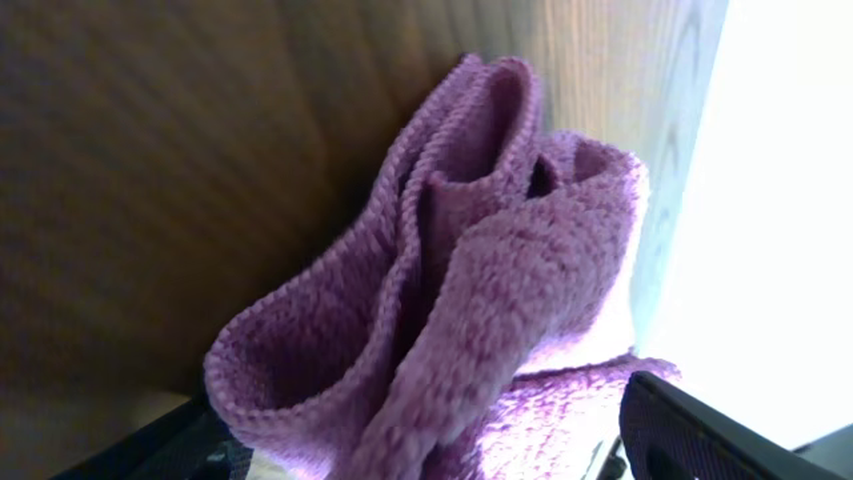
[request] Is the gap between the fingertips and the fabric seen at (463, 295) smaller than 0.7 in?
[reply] nope
